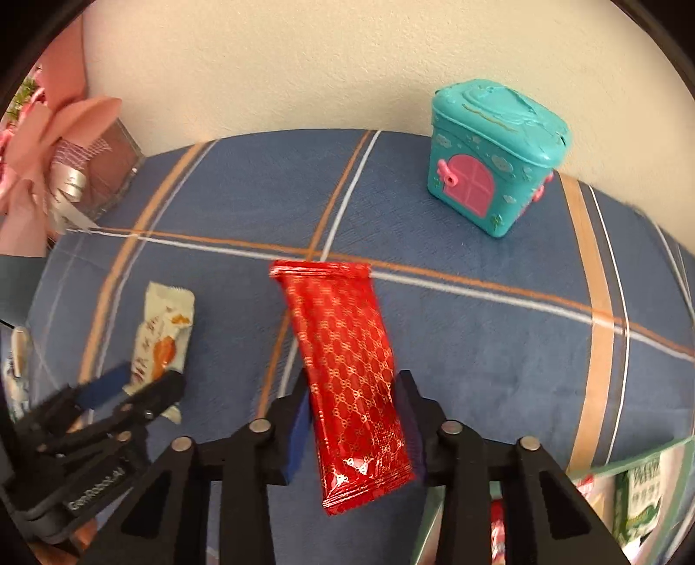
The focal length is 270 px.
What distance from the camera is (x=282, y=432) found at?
0.08 metres

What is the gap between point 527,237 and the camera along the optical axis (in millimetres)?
152

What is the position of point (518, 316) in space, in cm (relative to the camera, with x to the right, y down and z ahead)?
(9.6, 0.6, 13.4)

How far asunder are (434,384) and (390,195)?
12.8cm

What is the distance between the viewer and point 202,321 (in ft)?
0.52

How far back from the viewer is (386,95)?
0.17 metres

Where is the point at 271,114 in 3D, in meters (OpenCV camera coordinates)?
(-0.082, -0.194, 0.210)

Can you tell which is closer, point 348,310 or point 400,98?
point 348,310

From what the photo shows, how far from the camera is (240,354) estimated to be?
148 millimetres

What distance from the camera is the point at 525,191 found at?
110 millimetres

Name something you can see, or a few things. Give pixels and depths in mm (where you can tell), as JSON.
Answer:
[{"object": "red foil packet", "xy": [348, 370], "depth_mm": 113}, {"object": "pink ribboned gift box", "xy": [100, 174]}, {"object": "blue plaid tabletop", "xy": [478, 348], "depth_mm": 131}, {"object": "teal toy house", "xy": [495, 157]}]

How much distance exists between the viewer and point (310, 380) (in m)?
0.10

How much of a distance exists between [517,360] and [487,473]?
91 mm

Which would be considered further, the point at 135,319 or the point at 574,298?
the point at 135,319

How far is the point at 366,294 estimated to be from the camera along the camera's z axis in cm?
13.9

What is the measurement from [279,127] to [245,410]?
260 millimetres

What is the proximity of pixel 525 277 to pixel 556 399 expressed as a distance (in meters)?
0.08

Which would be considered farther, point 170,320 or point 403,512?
point 170,320
